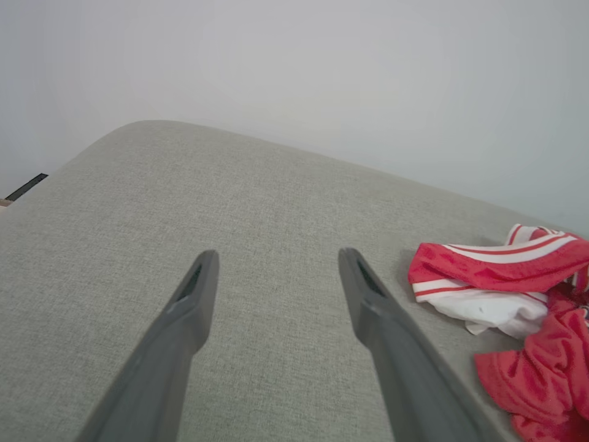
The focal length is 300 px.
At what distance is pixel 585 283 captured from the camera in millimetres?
263

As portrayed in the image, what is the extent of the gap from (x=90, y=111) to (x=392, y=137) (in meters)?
0.62

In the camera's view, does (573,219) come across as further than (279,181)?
Yes

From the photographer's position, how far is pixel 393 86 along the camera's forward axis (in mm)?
542

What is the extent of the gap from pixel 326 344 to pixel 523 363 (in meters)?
0.15

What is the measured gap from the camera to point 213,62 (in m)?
0.53

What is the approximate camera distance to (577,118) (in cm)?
56.3

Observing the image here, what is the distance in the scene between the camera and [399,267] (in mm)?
301

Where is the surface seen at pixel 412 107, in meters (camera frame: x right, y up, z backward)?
(0.220, 0.213, -0.566)

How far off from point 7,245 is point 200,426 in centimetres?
22.7

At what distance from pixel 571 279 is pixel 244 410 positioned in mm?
294

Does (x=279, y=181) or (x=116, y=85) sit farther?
(x=116, y=85)

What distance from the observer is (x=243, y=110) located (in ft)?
1.90

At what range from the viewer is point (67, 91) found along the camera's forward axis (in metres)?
0.56

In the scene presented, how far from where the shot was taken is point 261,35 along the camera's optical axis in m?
0.49

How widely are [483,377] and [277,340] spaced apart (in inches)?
6.17

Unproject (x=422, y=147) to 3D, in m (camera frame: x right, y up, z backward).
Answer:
(0.257, 0.150, -0.616)

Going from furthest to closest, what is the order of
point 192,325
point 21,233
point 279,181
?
1. point 279,181
2. point 21,233
3. point 192,325

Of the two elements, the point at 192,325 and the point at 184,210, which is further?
the point at 184,210

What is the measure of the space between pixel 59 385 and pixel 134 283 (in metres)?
0.08

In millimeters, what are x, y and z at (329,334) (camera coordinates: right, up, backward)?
(27, -87, -236)

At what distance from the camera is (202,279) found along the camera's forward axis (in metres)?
0.09

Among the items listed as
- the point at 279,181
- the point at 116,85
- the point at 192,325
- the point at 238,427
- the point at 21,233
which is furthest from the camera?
the point at 116,85
